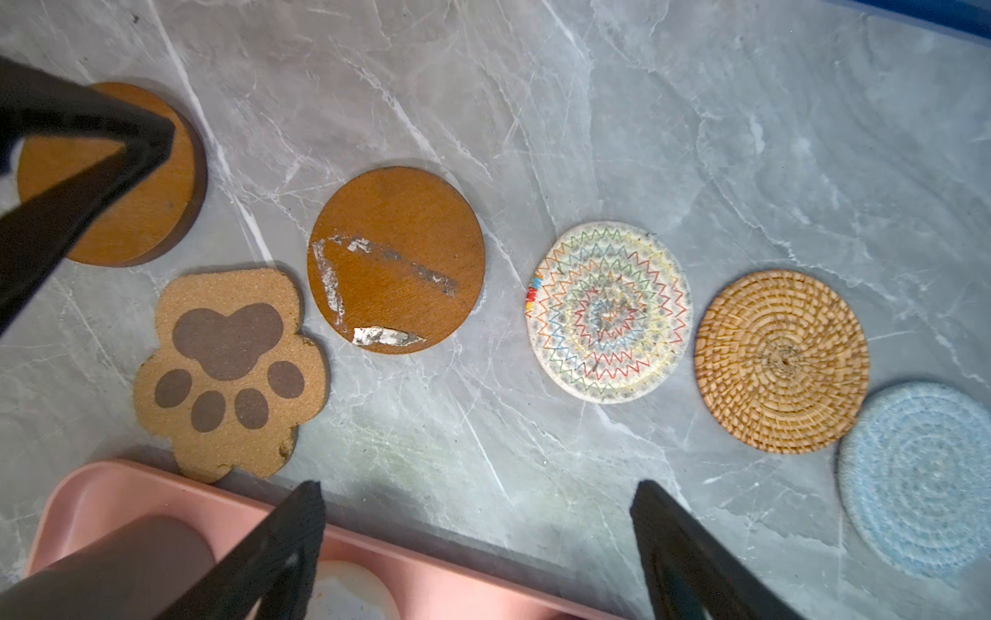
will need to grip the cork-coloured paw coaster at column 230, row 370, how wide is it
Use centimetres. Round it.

roughly 12 centimetres

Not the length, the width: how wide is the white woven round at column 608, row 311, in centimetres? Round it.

Roughly 10 centimetres.

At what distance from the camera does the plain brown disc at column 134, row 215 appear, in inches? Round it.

Maybe 8 inches.

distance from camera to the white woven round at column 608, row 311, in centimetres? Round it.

I'd estimate 22 centimetres.

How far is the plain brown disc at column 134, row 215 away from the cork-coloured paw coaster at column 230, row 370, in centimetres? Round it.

My estimate is 11 centimetres.

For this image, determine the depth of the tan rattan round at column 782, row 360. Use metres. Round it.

Roughly 0.22 metres.

